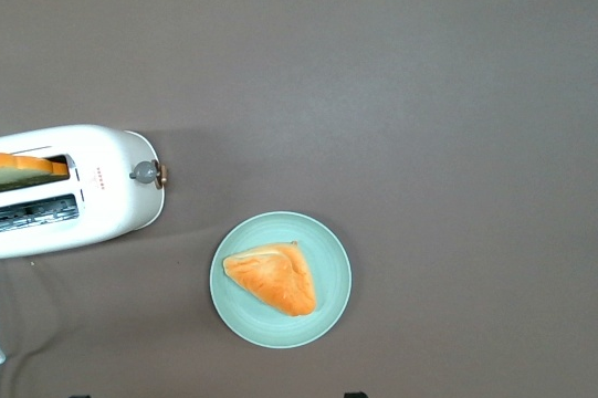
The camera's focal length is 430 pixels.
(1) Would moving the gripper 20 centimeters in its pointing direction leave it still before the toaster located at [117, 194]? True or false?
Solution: true
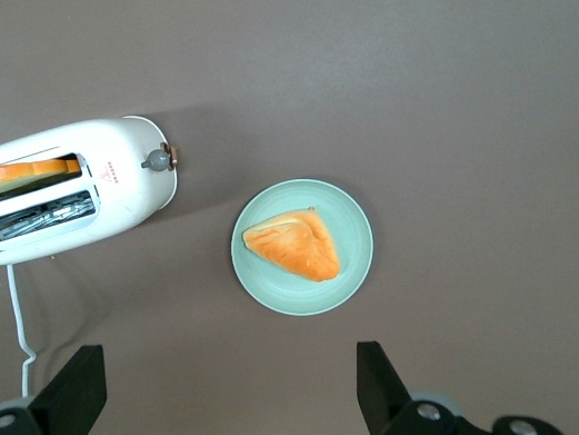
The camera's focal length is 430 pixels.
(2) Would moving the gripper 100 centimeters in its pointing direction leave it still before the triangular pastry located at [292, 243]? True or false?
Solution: false
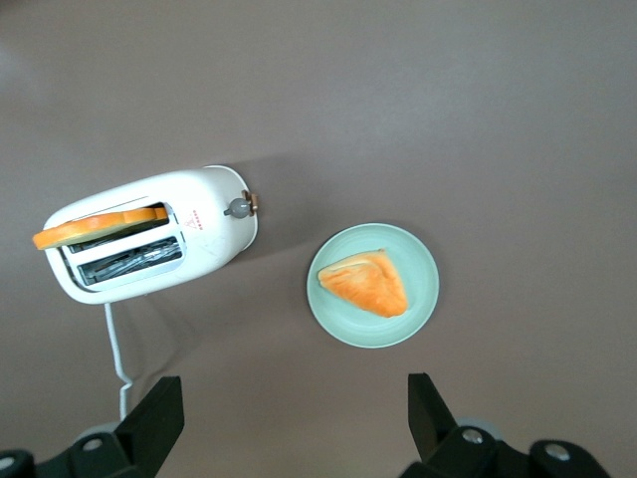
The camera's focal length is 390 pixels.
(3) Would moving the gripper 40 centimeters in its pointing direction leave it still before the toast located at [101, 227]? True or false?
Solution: false
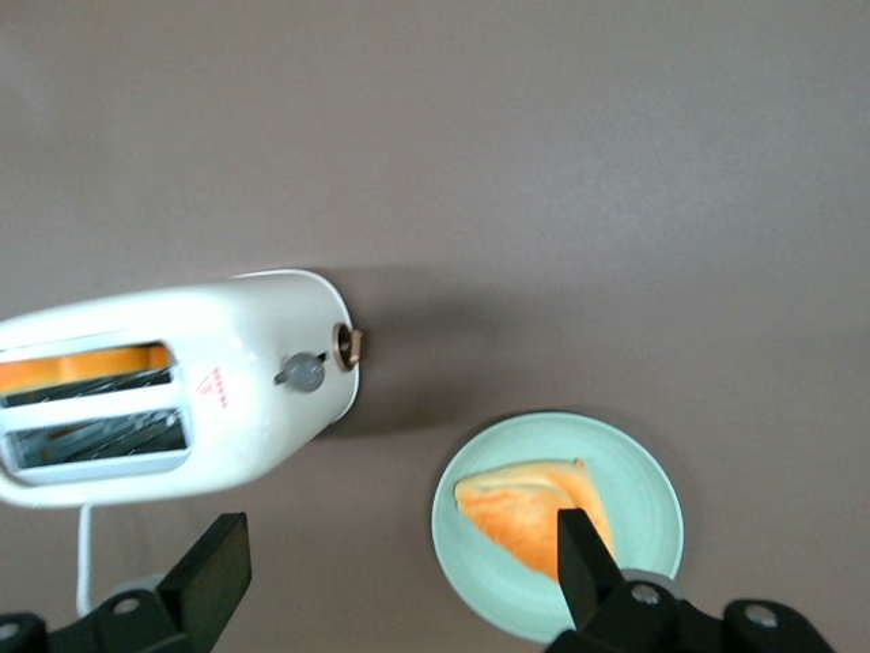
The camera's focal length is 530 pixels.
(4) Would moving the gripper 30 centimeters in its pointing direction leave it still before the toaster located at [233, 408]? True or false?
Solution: false
